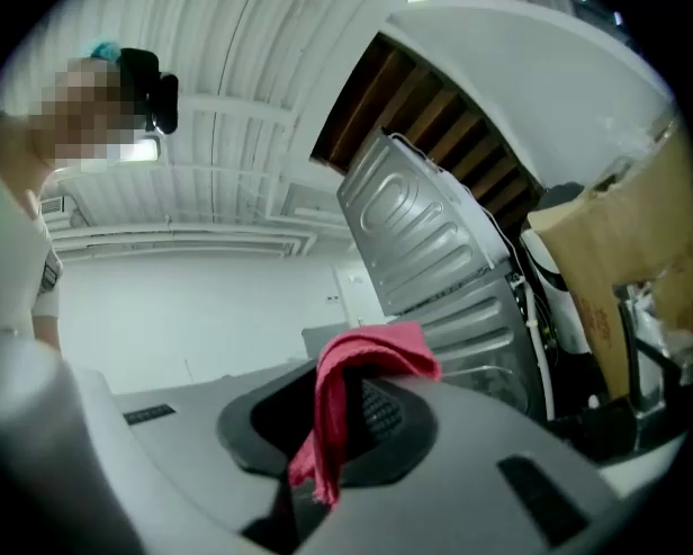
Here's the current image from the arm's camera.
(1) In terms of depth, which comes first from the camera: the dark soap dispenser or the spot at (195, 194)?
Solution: No dark soap dispenser in this image.
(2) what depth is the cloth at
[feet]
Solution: 0.3 feet.
